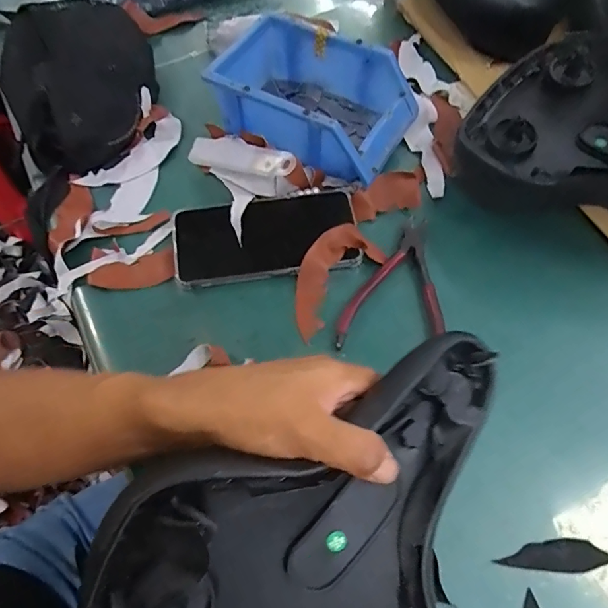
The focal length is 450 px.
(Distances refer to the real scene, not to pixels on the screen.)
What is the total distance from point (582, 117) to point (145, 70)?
472 mm

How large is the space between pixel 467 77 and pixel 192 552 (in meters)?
0.56

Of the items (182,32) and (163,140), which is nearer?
(163,140)

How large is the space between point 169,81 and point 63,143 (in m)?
0.16

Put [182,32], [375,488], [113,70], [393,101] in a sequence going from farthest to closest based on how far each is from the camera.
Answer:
[182,32]
[113,70]
[393,101]
[375,488]

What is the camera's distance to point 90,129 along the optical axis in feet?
1.53

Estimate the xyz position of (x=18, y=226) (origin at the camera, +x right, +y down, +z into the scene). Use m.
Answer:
(-0.810, -0.218, 1.291)

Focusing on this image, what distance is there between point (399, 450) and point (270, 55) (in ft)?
1.40

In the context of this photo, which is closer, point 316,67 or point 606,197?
point 606,197

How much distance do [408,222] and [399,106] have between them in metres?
0.12

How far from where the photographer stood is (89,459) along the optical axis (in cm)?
25.2

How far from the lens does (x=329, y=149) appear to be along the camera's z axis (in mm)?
419

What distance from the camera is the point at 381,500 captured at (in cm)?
23.3

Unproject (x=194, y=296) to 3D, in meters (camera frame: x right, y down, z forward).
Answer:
(-0.098, -0.007, 0.405)

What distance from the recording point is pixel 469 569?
29.3 cm

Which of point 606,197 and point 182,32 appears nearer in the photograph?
point 606,197

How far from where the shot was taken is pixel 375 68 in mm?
458

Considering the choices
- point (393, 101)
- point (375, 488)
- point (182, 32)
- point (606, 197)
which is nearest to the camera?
point (375, 488)

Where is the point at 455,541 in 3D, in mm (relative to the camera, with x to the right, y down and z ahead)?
(102, 160, 300)

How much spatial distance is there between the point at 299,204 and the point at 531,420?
0.876ft

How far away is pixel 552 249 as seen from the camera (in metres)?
0.42

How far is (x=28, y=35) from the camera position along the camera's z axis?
530 millimetres

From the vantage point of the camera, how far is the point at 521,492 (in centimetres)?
32.0
